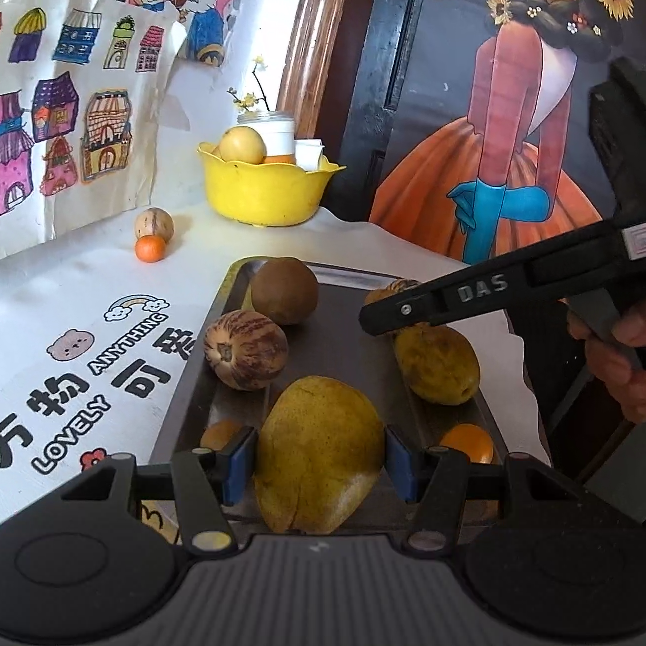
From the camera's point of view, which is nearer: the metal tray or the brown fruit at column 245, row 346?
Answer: Of the metal tray and the brown fruit at column 245, row 346, the one in front from the camera's view is the brown fruit.
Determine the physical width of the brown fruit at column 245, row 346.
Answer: The brown fruit at column 245, row 346 is approximately 50 millimeters in width.
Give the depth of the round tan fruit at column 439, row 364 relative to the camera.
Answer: The round tan fruit at column 439, row 364 has a depth from the camera of 230 millimeters.
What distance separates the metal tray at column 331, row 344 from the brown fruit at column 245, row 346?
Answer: The segment joining the metal tray at column 331, row 344 and the brown fruit at column 245, row 346 has a length of 102 millimeters.
